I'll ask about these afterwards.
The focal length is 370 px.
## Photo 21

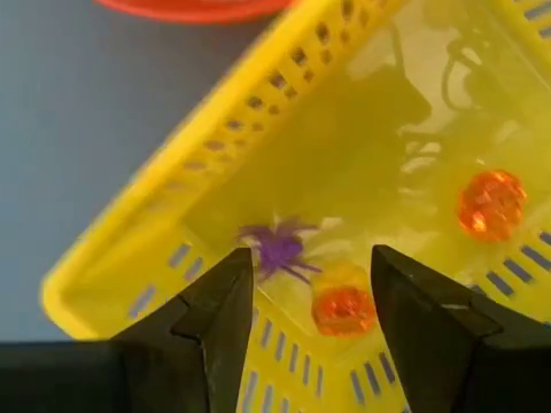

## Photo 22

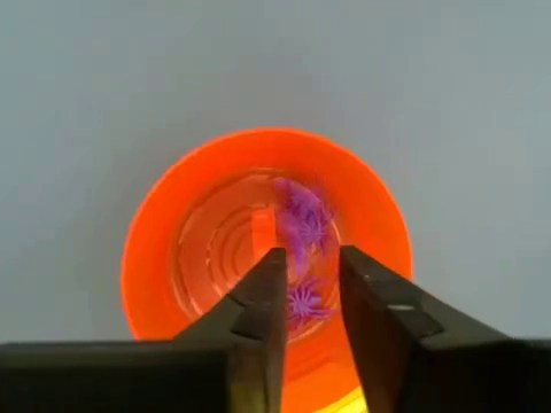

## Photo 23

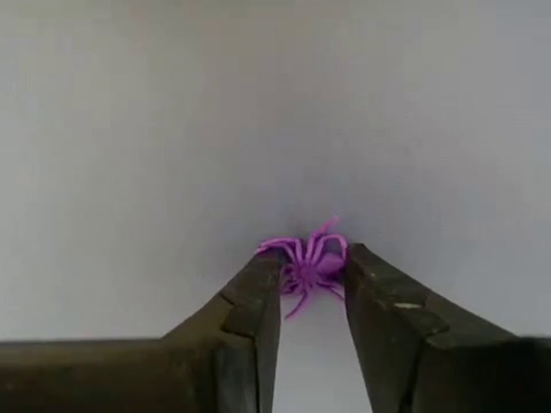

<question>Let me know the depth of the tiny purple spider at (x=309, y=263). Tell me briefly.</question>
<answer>About 9.4 centimetres from the camera.</answer>
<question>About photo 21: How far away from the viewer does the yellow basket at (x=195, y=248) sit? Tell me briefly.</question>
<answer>Maybe 13.6 centimetres.</answer>
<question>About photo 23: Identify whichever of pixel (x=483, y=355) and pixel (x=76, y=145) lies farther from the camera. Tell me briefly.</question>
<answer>Pixel (x=76, y=145).</answer>
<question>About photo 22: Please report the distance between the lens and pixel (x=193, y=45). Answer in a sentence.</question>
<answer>Its depth is about 18.6 centimetres.</answer>
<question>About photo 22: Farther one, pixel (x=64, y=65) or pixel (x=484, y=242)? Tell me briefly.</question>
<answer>Probably pixel (x=484, y=242).</answer>
